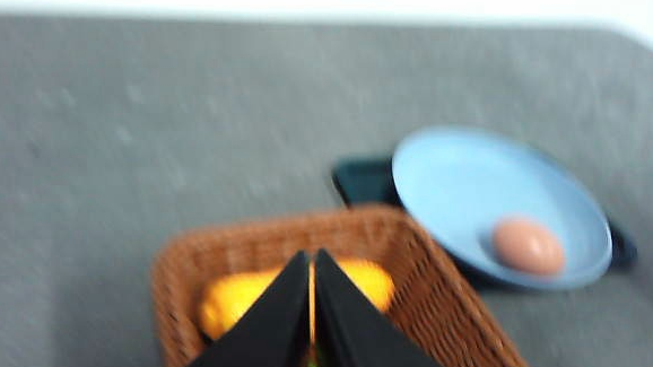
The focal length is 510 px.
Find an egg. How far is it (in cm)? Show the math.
Pixel: (525, 246)
Opposite edges: (521, 270), (537, 222)
Size in pixels = sqrt((537 - 521)^2 + (270 - 222)^2) = 51 px
Actual size: about 4.5 cm
Distance from the camera = focal length * actual size / size in pixels = 510 * 4.5 / 51 = 45.0 cm
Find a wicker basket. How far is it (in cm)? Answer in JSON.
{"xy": [437, 309], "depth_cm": 35.0}
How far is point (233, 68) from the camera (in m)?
0.65
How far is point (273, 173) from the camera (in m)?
0.50
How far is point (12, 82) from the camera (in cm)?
53.8
